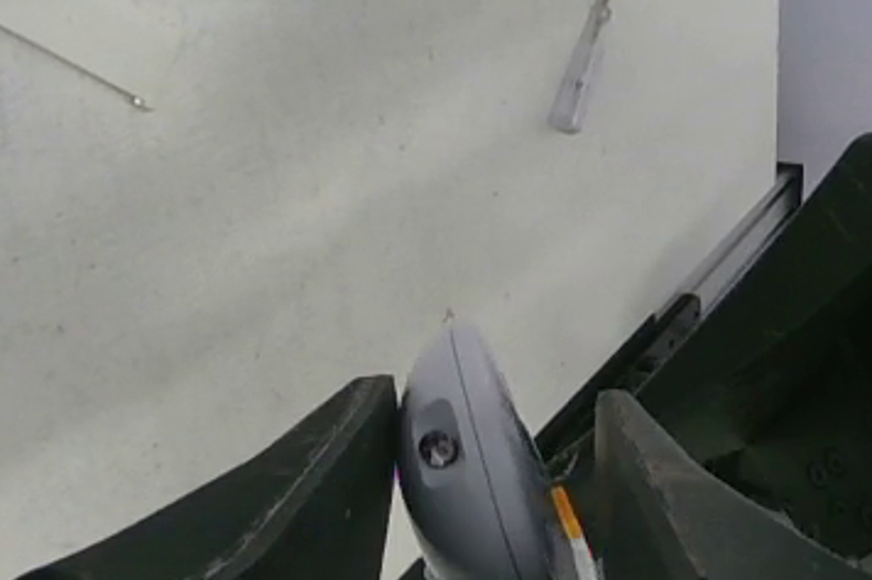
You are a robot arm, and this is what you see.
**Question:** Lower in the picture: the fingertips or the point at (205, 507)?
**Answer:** The point at (205, 507)

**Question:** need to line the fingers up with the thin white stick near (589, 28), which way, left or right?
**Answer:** Right

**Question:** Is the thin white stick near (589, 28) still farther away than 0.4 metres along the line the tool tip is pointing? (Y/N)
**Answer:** N

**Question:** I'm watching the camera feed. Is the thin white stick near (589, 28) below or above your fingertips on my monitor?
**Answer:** Above

